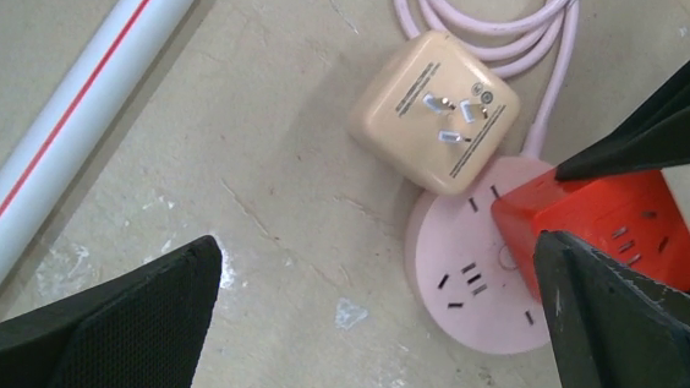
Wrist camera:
- end effector approach offset of the round pink socket: 5.0 centimetres
- fingertip-to-red square socket adapter distance: 10.6 centimetres
- Euclidean distance to the beige square plug block from fingertips: 8.1 centimetres
- gripper lateral delta to the round pink socket: right 3.2 centimetres
